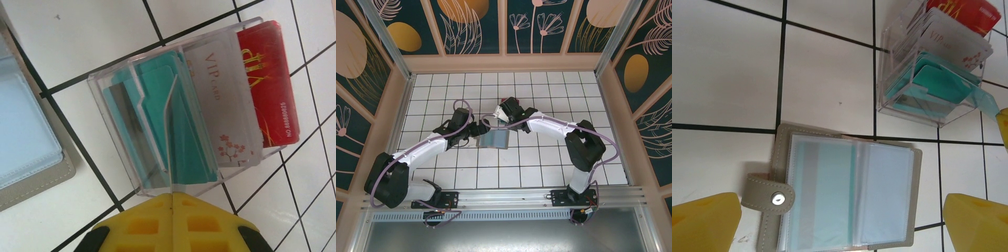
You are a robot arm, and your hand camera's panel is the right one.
The horizontal offset in the image from the tool tip to the card holder at pixel (845,194) is 0.4 cm right.
Compared with the fingertips, the tiles at pixel (829,79) sits off to the side by 1.1 cm left.
In the pointing direction, the distance still to close between the jaws and the tiles at pixel (829,79) is 13.1 cm.
